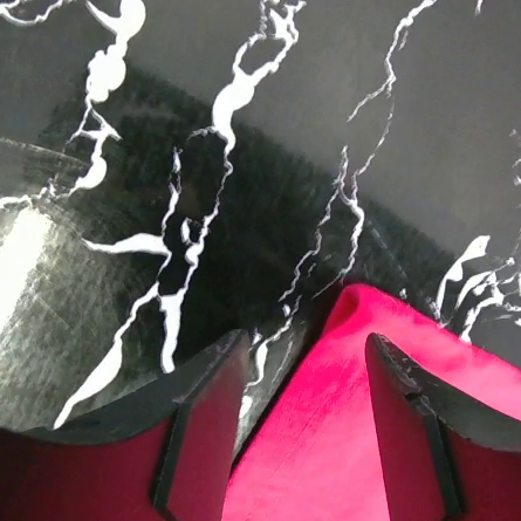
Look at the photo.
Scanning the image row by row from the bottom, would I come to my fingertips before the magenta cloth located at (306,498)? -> no
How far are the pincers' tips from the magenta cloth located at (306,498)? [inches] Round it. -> 3in
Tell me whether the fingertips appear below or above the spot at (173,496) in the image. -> above
